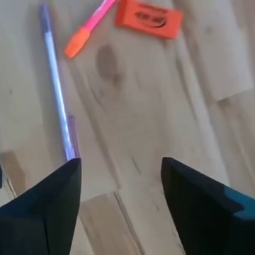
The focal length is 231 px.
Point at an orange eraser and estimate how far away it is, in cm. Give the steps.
Location: (150, 17)
Edge pixels: (116, 11), (180, 26)
Apparent span = √((180 - 116)² + (26 - 11)²) = 66 px
Actual span ≈ 5.2 cm
Distance from the camera = focal length · actual span / apparent span = 231 · 5.2 / 66 = 18.2 cm
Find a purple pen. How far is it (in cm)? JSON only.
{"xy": [57, 92], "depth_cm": 18.6}
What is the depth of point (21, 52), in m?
0.185
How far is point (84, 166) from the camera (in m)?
0.195
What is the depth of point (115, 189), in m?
0.197
